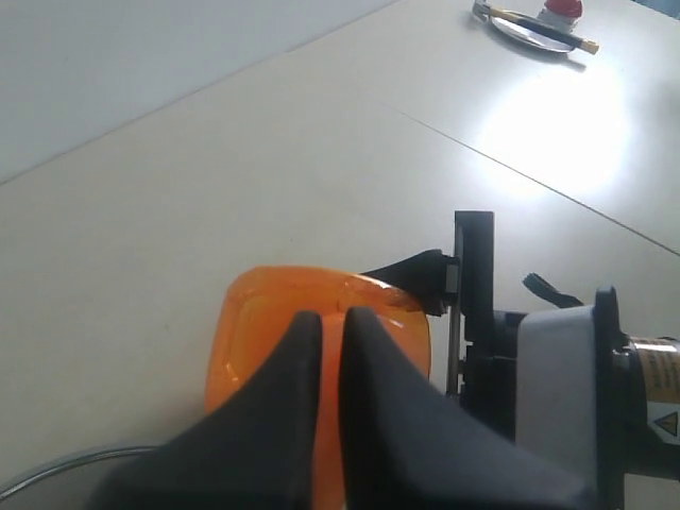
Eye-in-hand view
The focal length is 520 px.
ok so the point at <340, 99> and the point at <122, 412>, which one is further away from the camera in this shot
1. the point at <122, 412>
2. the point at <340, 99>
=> 2.
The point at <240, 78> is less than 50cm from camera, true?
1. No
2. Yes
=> 1.
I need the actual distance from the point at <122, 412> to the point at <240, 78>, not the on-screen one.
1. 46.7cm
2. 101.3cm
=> 1.
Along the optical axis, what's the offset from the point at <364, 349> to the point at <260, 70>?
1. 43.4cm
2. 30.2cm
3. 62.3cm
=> 3.
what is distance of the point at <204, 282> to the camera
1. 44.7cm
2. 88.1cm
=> 1.
